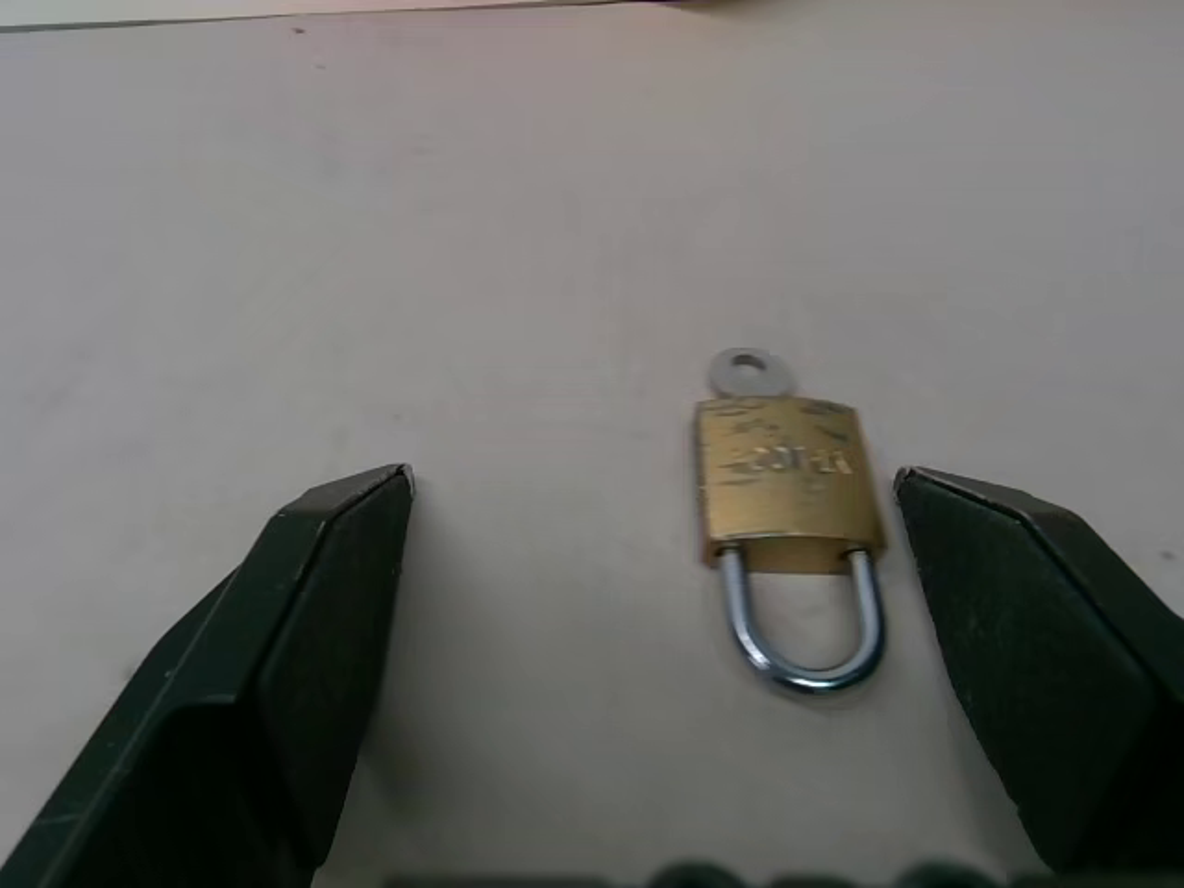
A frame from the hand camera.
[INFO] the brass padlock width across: 0.9 inches
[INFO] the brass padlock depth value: 3.9 inches
